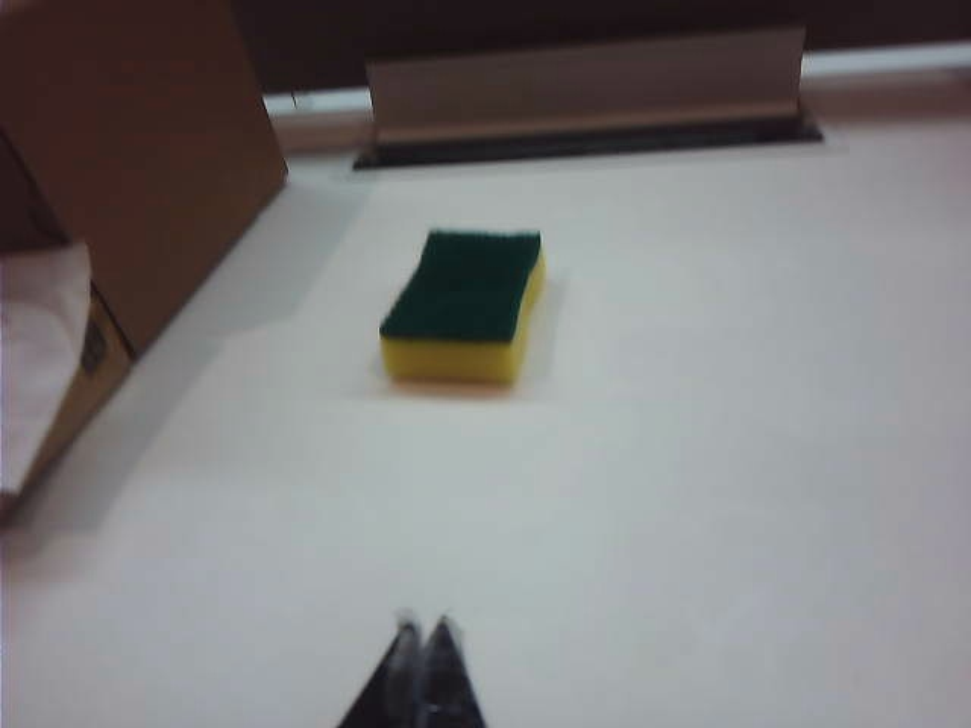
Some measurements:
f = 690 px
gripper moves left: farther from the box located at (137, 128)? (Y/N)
N
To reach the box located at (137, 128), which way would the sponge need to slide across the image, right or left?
left
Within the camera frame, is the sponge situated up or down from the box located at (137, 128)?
down
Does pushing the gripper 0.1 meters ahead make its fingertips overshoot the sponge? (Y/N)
N
